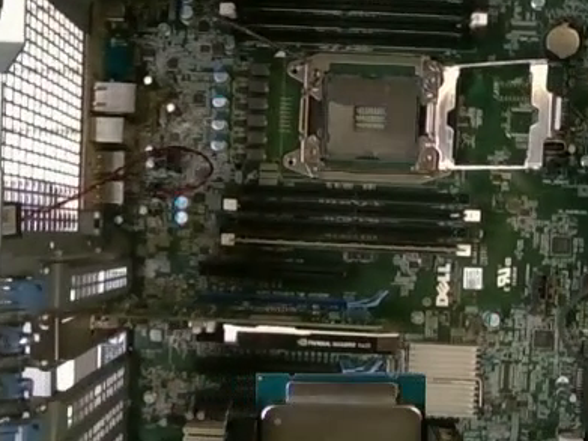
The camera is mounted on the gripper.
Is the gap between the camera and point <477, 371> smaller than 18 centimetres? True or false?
false
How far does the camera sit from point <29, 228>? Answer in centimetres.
about 27.0 centimetres
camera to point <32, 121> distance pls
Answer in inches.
about 10.8 inches
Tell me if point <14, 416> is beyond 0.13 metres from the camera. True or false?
true
